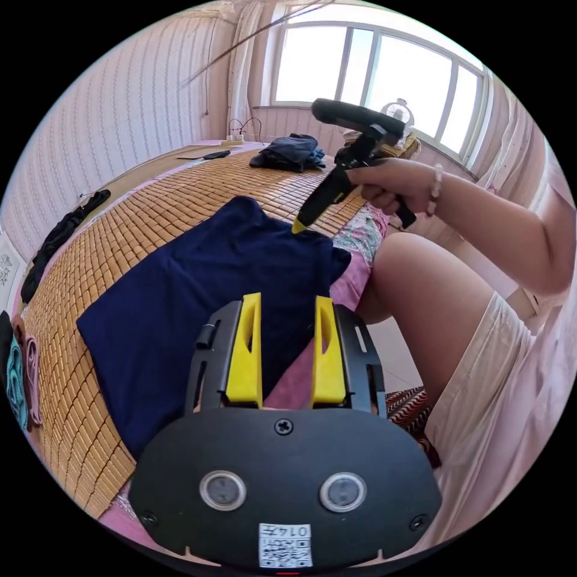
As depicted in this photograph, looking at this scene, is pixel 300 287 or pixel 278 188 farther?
pixel 278 188

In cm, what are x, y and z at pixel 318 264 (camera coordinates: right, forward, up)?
(5.0, 30.6, 5.3)

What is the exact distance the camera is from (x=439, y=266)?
0.822ft

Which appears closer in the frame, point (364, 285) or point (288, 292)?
point (288, 292)

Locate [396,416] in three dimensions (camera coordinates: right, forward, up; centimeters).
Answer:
(29.9, 34.6, -34.8)

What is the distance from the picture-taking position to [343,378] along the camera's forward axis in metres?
0.067

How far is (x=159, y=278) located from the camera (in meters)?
0.252

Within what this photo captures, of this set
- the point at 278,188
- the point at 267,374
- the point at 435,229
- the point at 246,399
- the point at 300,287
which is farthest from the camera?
the point at 435,229

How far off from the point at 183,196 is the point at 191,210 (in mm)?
133

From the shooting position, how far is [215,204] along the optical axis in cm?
43.8

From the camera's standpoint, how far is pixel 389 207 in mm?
202

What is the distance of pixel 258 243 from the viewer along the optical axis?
325mm

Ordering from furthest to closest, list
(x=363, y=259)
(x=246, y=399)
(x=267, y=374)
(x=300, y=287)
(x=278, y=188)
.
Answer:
(x=278, y=188) > (x=363, y=259) > (x=300, y=287) > (x=267, y=374) > (x=246, y=399)

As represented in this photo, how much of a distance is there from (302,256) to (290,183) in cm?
41.8

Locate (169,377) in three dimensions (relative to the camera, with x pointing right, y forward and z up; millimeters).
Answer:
(-164, 174, -112)

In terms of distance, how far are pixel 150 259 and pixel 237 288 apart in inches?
8.42

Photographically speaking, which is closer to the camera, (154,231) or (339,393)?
(339,393)

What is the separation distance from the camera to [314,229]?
387mm

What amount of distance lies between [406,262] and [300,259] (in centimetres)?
22.7

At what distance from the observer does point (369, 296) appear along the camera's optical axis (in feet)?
1.410

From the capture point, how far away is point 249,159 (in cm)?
75.2

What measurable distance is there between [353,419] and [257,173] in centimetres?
80.5

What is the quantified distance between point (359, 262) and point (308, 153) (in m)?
0.655
